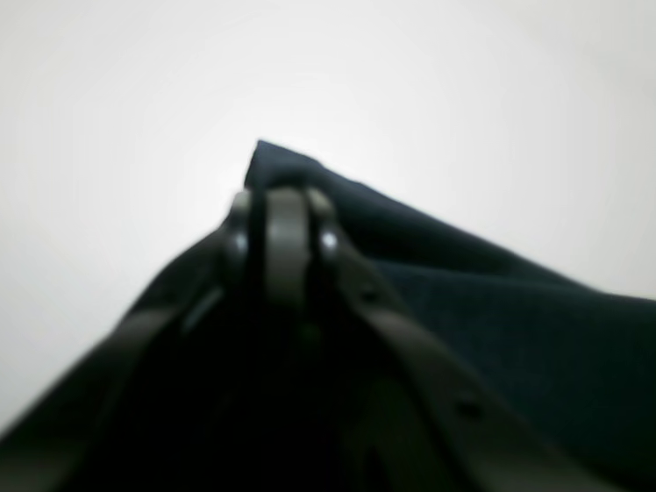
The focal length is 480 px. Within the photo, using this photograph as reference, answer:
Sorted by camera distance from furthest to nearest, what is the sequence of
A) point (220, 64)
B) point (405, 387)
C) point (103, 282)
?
point (220, 64)
point (103, 282)
point (405, 387)

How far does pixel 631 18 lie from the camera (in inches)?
11.02

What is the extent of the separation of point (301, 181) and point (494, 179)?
89mm

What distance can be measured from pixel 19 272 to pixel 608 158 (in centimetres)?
26.4

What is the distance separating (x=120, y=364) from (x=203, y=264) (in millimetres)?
32

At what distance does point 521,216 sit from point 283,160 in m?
0.107

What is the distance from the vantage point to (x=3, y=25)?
0.217 m

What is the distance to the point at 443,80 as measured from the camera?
0.799 feet

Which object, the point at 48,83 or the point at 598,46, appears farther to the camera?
the point at 598,46

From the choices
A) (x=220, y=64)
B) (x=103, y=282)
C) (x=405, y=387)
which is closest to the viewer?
(x=405, y=387)

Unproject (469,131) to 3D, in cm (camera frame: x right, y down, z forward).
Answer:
(6.5, -5.3, 23.4)

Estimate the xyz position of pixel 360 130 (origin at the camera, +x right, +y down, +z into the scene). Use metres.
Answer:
(0.014, -0.053, 0.225)

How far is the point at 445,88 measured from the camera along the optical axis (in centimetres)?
24.2

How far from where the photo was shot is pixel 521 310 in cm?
19.3

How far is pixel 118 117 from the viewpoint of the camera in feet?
0.680

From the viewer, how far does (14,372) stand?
160 millimetres

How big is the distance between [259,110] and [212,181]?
4.3 cm

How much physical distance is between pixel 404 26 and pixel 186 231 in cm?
15.7

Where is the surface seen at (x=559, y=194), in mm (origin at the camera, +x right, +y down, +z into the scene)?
(103, -23, 228)

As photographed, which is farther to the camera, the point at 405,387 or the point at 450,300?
the point at 450,300

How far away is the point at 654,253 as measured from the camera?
22.4cm

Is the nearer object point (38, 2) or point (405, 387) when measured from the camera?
point (405, 387)

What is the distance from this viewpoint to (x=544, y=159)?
234 millimetres
